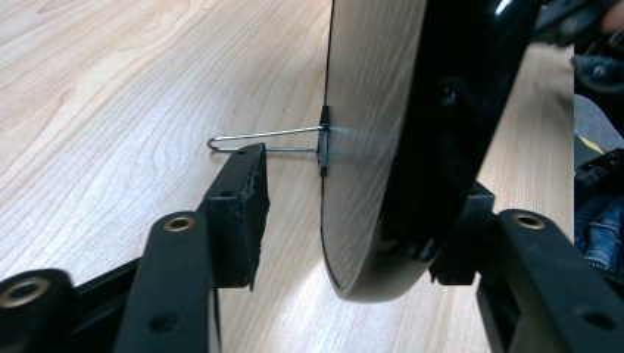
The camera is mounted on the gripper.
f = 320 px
Find the distance between pixel (x=320, y=266) and the camera. Measure in m.
about 0.183 meters
Is pixel (x=312, y=206) in excess of 0.3 meters from the lens? Return a boolean.
false
Camera distance of pixel (x=479, y=208)? Measure in m.
about 0.075 meters
In three-dimensional space, how far apart are pixel (x=312, y=206) and pixel (x=31, y=94)? Measure in m.
about 0.183 meters
Pixel (x=31, y=94) is how far from the camera? Measure in m.
about 0.191 meters
